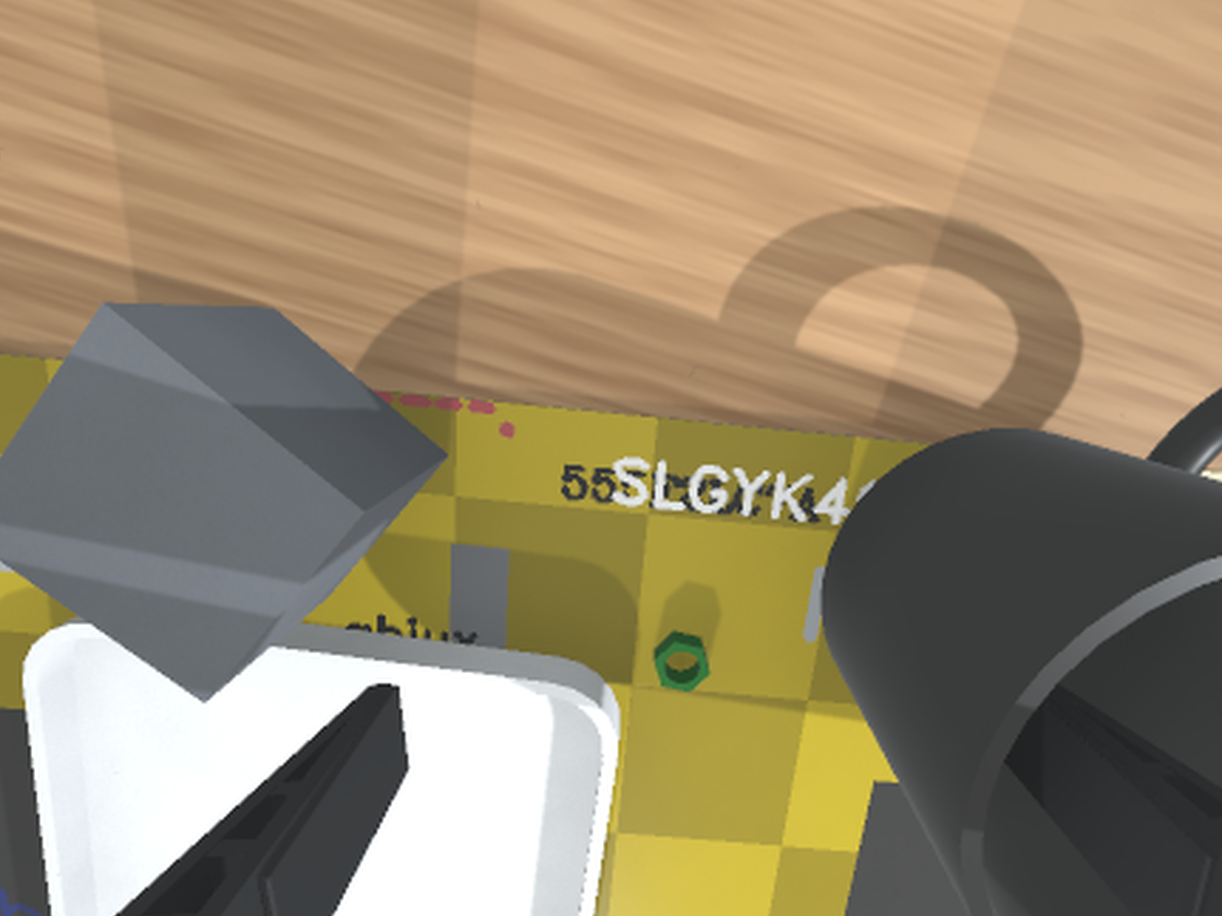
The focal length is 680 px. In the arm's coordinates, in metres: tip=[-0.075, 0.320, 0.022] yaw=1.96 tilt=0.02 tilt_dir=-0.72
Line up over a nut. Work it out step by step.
Nut: at (681, 676)
Going straight down, the gripper lands at: (687, 581)
Error right in the picture ≈ -0.002 m
Error up in the picture ≈ -0.025 m
Picture right, in the arm's axes = (cos(yaw), sin(yaw)) = (cos(1.96), sin(1.96)) = (-0.379, 0.925)
Picture up, in the arm's axes = (-sin(yaw), cos(yaw)) = (-0.925, -0.379)
Move = error right × picture right + error up × picture up = -0.002 × (-0.379, 0.925) + (-0.025) × (-0.925, -0.379) = (0.024, 0.008) m
New position = tip + move = (-0.075, 0.320) + (0.024, 0.008) = (-0.051, 0.328) m
Length of the move = √(0.024² + 0.008²) = 0.025 m
Lined up before the move (within 0.02 m)? 0.025 ≥ 0.02, so no
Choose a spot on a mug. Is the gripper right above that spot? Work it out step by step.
Mug: at (1200, 676)
Going straight down, the gripper lands at: (687, 581)
Error right in the picture ≈ 0.114 m
Error up in the picture ≈ -0.014 m
Picture right, in the arm's axes = (cos(yaw), sin(yaw)) = (cos(1.96), sin(1.96)) = (-0.379, 0.925)
Picture up, in the arm's axes = (-sin(yaw), cos(yaw)) = (-0.925, -0.379)
Move = error right × picture right + error up × picture up = 0.114 × (-0.379, 0.925) + (-0.014) × (-0.925, -0.379) = (-0.030, 0.111) m
New position = tip + move = (-0.075, 0.320) + (-0.030, 0.111) = (-0.105, 0.431) m
Length of the move = √((-0.030)² + 0.111²) = 0.115 m
Lined up (within 0.02 m)? 0.115 ≥ 0.02, so no
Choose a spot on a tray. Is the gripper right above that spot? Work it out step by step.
Tray: at (435, 874)
Going straight down, the gripper lands at: (687, 581)
Error right in the picture ≈ -0.072 m
Error up in the picture ≈ -0.088 m
Picture right, in the arm's axes = (cos(yaw), sin(yaw)) = (cos(1.96), sin(1.96)) = (-0.379, 0.925)
Picture up, in the arm's axes = (-sin(yaw), cos(yaw)) = (-0.925, -0.379)
Move = error right × picture right + error up × picture up = -0.072 × (-0.379, 0.925) + (-0.088) × (-0.925, -0.379) = (0.109, -0.033) m
New position = tip + move = (-0.075, 0.320) + (0.109, -0.033) = (0.034, 0.287) m
Length of the move = √(0.109² + (-0.033)²) = 0.114 m
Lined up (within 0.02 m)? 0.114 ≥ 0.02, so no
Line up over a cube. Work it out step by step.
Cube: at (197, 483)
Going straight down, the gripper lands at: (687, 581)
Error right in the picture ≈ -0.086 m
Error up in the picture ≈ 0.038 m
Picture right, in the arm's axes = (cos(yaw), sin(yaw)) = (cos(1.96), sin(1.96)) = (-0.379, 0.925)
Picture up, in the arm's axes = (-sin(yaw), cos(yaw)) = (-0.925, -0.379)
Move = error right × picture right + error up × picture up = -0.086 × (-0.379, 0.925) + 0.038 × (-0.925, -0.379) = (-0.003, -0.094) m
New position = tip + move = (-0.075, 0.320) + (-0.003, -0.094) = (-0.078, 0.226) m
Length of the move = √((-0.003)² + (-0.094)²) = 0.094 m
Lined up before the move (within 0.02 m)? 0.094 ≥ 0.02, so no
